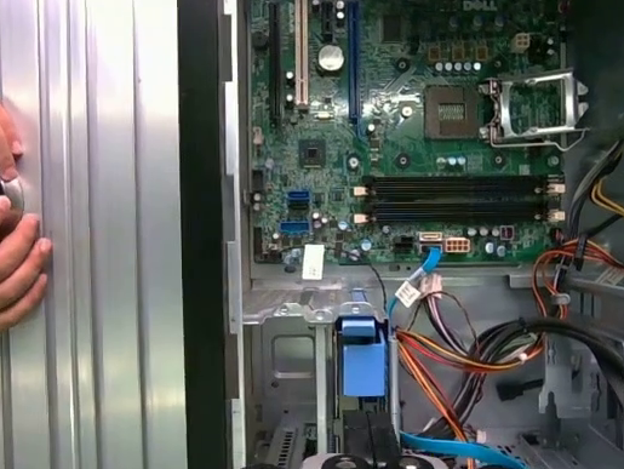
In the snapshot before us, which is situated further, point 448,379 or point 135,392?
point 135,392

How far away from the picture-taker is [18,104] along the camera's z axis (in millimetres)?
414

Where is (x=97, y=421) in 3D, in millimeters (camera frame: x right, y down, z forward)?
(-183, 160, 412)

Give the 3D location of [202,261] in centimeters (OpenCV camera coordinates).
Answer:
(-5.1, 1.3, 22.7)

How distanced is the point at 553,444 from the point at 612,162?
0.748ft

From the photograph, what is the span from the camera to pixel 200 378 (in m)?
0.227

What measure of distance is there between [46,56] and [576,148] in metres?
0.444

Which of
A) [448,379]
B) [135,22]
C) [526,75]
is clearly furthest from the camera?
[135,22]

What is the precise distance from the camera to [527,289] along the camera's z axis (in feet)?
1.247

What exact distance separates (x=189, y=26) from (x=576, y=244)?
29.5 centimetres

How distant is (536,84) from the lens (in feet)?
1.199

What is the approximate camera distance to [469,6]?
37.1 centimetres

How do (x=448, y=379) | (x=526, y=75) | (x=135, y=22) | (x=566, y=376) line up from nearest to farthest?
1. (x=566, y=376)
2. (x=526, y=75)
3. (x=448, y=379)
4. (x=135, y=22)

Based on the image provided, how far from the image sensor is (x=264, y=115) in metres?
0.382

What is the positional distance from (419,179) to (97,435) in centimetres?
34.5

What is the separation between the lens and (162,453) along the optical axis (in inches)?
16.08

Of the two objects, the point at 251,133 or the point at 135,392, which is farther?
the point at 135,392

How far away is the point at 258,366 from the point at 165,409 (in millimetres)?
90

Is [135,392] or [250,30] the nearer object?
[250,30]

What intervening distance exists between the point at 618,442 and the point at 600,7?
29.4 centimetres

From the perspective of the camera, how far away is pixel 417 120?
0.374 metres

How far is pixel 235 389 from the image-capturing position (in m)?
0.232

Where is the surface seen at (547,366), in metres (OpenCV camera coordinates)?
(0.166, 0.093, 0.327)
